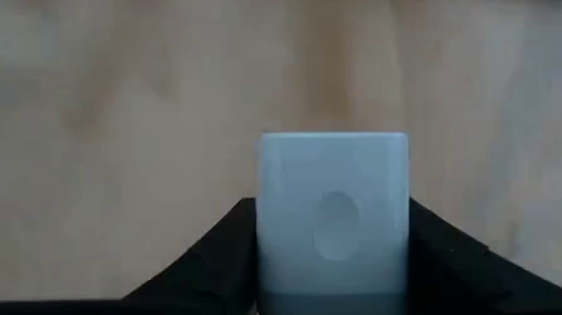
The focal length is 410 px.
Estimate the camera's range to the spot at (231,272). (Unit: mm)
69
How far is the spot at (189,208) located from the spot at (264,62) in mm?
148
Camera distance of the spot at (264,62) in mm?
335
